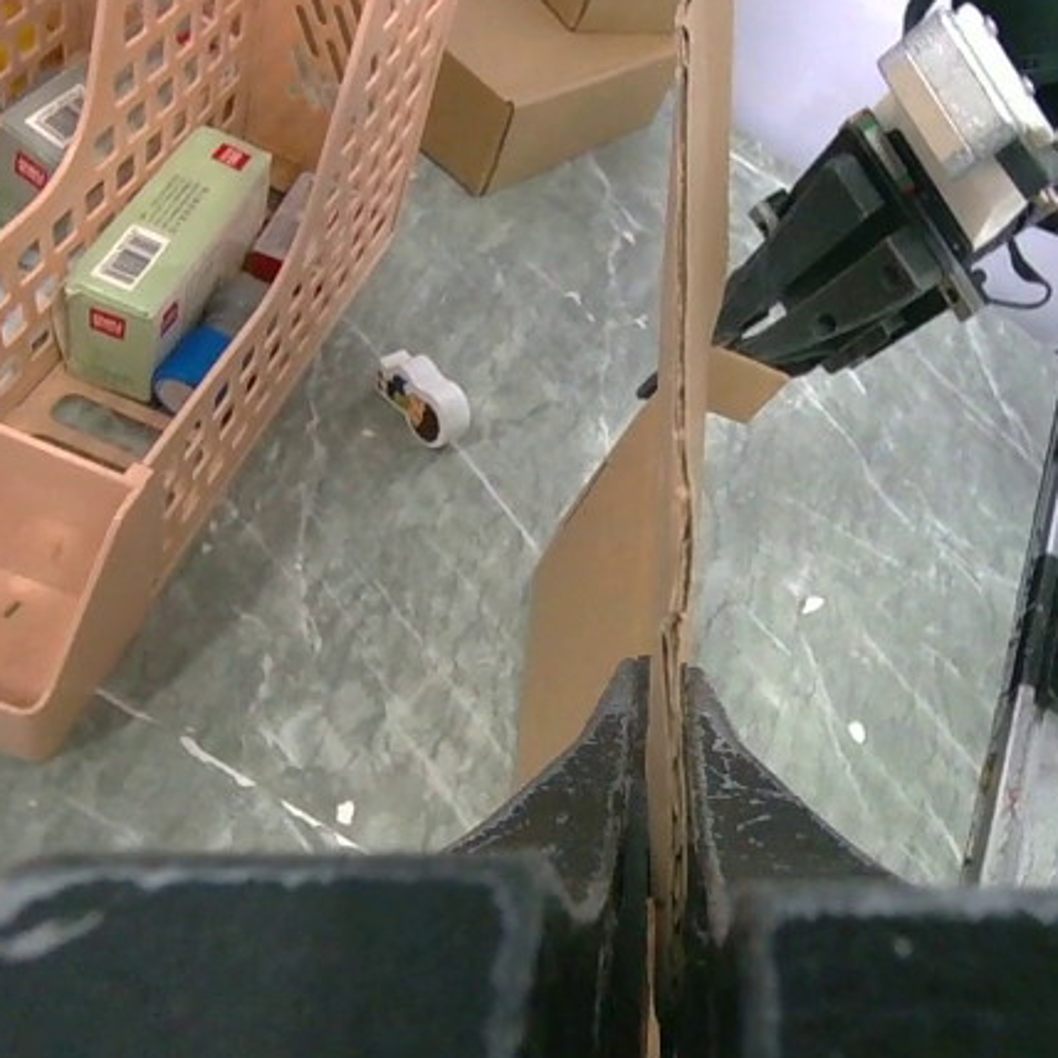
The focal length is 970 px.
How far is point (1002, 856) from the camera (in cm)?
47.6
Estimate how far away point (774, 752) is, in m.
0.45
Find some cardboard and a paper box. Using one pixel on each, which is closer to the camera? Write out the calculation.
Cardboard: pixel (532, 95), depth ~ 53.1 cm
Paper box: pixel (142, 285), depth ~ 36.3 cm
Compare the depths: 36.3 < 53.1
Answer: paper box
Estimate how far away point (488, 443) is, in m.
0.47
